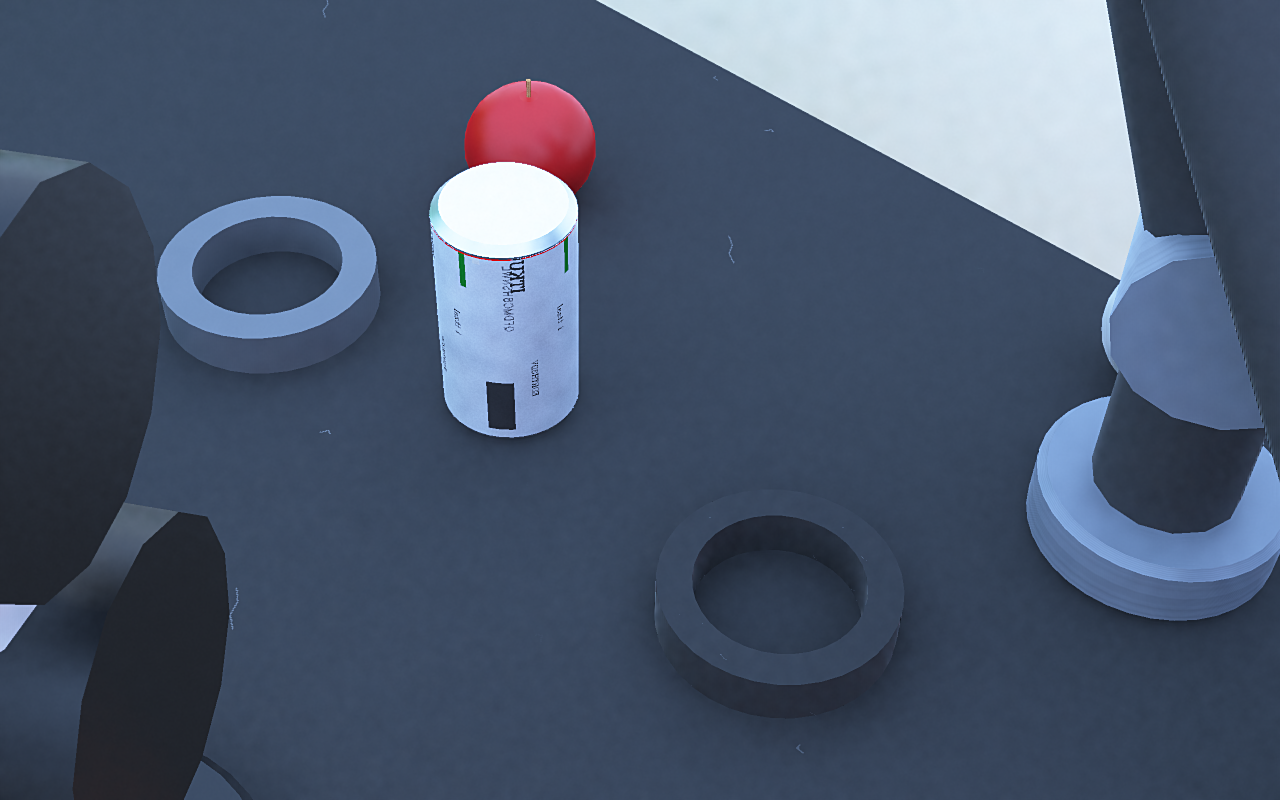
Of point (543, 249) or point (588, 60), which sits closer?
point (543, 249)

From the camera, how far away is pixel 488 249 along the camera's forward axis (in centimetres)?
74.9

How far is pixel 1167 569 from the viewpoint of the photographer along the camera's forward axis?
743mm

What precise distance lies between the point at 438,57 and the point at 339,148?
0.343ft

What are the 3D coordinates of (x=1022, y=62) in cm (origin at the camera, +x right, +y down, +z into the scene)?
(29.7, -26.2, 134.3)

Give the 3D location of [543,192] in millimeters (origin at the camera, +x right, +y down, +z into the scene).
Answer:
(-43, -93, 774)

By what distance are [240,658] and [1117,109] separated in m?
0.840

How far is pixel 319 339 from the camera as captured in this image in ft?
2.820

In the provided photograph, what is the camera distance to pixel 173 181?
0.967 metres

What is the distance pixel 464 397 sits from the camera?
2.689ft

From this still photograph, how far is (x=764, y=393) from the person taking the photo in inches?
33.90

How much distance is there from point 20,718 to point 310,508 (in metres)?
0.341

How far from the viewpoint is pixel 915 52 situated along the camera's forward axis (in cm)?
141.3

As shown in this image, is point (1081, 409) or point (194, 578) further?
point (1081, 409)

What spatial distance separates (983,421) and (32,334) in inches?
21.52

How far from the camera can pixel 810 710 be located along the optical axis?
2.377 feet
